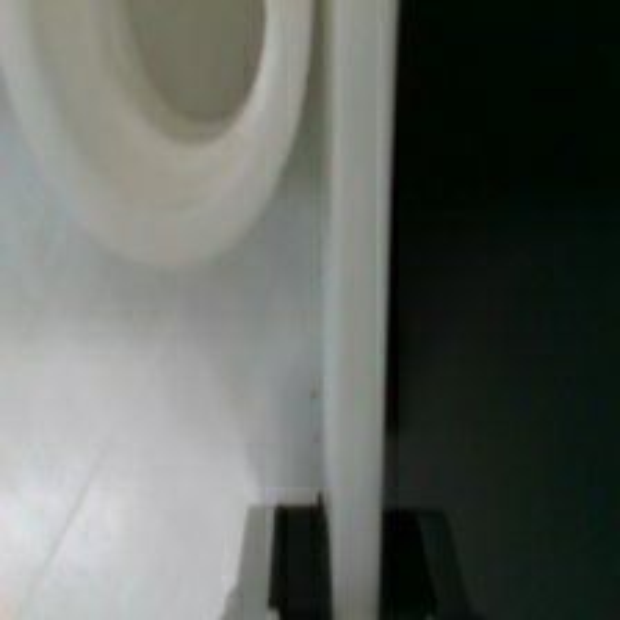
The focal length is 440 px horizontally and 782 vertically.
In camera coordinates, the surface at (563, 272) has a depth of twelve centimetres.
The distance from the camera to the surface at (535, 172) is eleven centimetres.
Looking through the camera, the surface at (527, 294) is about twelve centimetres away.
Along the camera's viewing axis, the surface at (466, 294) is twelve centimetres out.
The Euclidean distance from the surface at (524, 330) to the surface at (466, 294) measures two centimetres.
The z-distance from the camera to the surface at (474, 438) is thirteen centimetres.
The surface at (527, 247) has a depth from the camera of twelve centimetres.
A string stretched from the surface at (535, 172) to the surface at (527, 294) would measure two centimetres.
